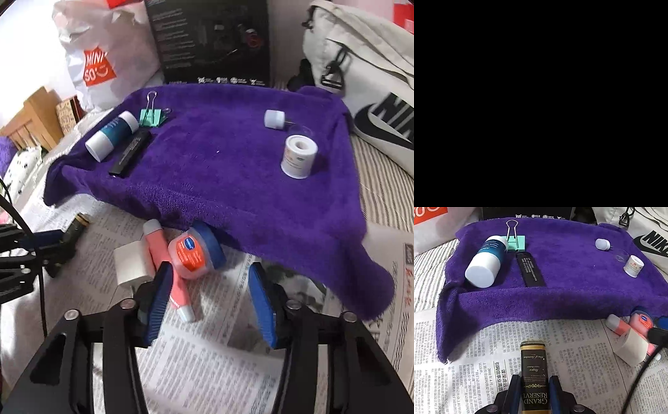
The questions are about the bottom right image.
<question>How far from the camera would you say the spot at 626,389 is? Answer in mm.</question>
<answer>118 millimetres</answer>
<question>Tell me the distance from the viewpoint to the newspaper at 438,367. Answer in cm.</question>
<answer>11.1 centimetres</answer>
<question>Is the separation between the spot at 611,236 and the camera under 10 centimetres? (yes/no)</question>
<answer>no</answer>
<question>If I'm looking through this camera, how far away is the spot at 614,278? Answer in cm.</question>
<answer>21.5 centimetres</answer>
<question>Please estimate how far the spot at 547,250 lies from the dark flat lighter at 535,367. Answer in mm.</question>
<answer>188 millimetres</answer>
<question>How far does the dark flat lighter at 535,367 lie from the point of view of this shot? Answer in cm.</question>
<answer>11.5 centimetres</answer>
